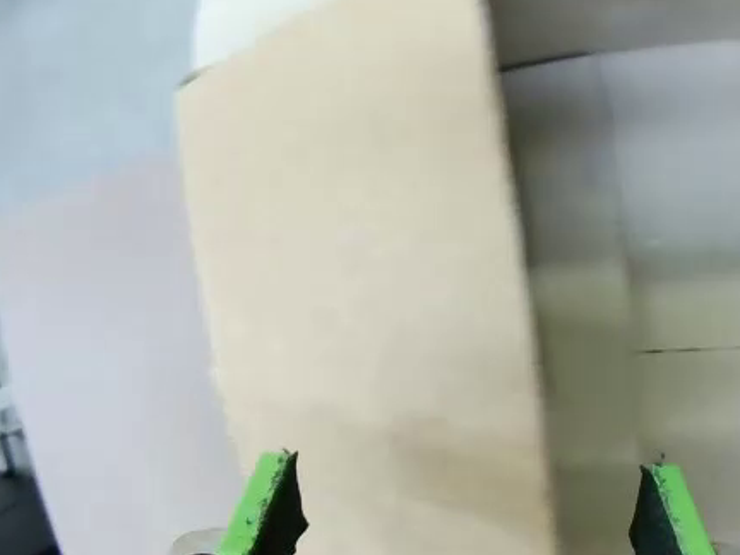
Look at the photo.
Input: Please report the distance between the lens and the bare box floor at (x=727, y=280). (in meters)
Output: 0.215 meters, roughly.
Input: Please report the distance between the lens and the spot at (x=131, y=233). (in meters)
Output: 0.374 meters, roughly.
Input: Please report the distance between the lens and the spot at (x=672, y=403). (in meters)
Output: 0.230 meters, roughly.
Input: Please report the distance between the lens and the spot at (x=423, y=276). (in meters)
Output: 0.140 meters, roughly.
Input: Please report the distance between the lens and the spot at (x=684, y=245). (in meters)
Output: 0.222 meters, roughly.
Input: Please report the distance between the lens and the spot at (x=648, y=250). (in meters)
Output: 0.229 meters, roughly.
